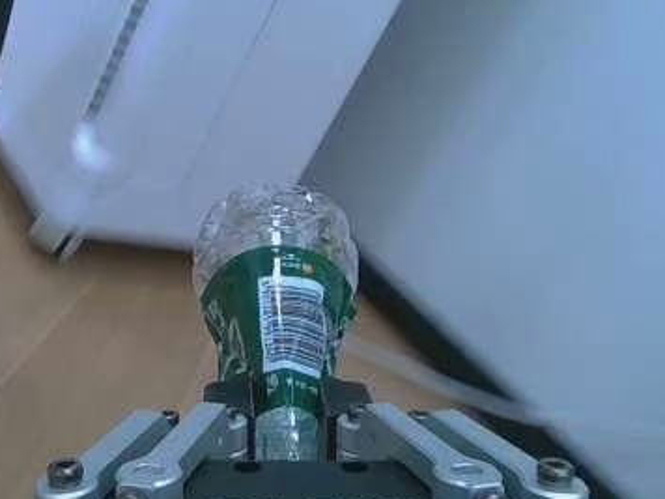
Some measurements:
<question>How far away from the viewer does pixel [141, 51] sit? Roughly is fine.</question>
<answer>It's roughly 26 inches from the lens.</answer>
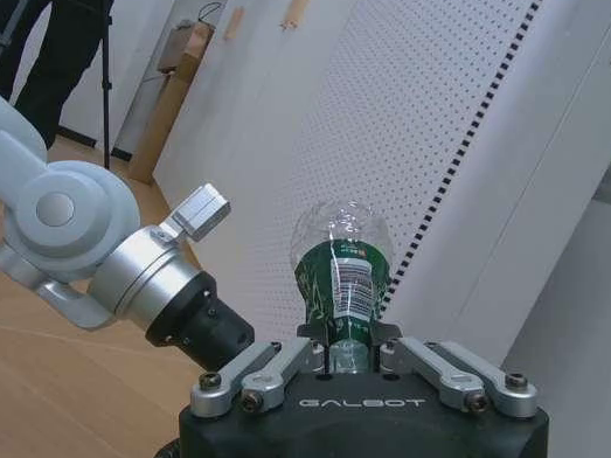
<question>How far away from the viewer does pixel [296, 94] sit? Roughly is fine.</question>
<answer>It's roughly 46 inches from the lens.</answer>
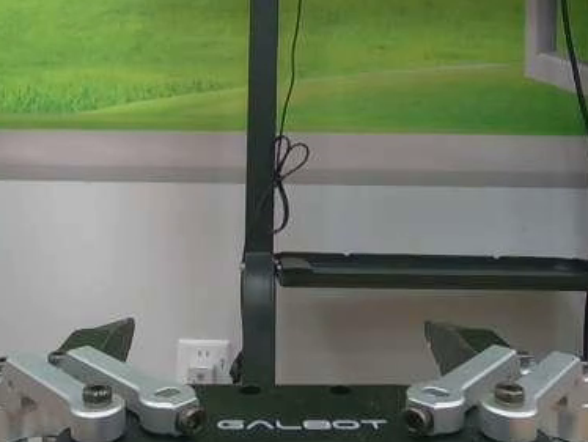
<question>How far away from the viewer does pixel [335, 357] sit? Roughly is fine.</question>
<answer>It's roughly 40 inches from the lens.</answer>
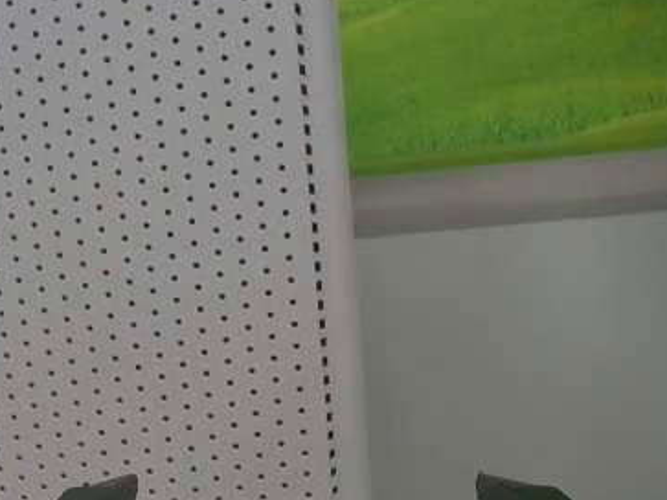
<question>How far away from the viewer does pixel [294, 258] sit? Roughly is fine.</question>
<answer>It's roughly 20 inches from the lens.</answer>
